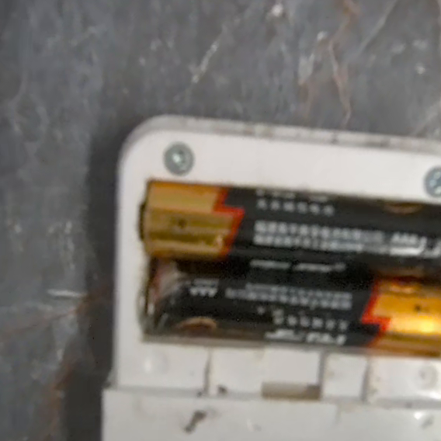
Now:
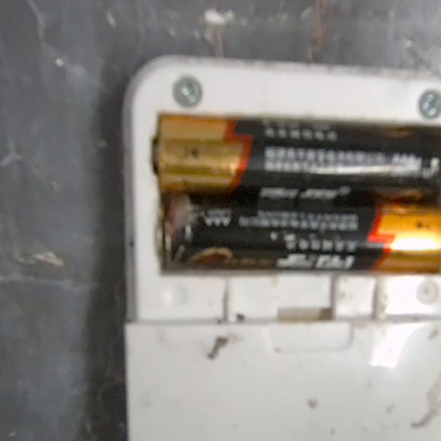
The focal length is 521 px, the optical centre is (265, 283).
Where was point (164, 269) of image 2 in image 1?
moved
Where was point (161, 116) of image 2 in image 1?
moved
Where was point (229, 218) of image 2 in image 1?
moved
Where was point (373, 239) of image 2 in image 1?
moved
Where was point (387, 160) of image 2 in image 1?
moved
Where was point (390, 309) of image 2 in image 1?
moved
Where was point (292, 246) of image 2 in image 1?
moved
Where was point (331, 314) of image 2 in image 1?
moved
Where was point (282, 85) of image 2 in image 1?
moved
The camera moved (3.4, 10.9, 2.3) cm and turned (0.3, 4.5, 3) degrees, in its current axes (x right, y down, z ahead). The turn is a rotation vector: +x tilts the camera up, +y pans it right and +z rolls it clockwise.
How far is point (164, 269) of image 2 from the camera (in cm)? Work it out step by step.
Match in image 1: it moved, so can't triangulate
Depth by eye: about 7.5 cm
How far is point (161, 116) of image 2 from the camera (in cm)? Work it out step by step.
Match in image 1: it moved, so can't triangulate
Depth by eye: about 7.2 cm
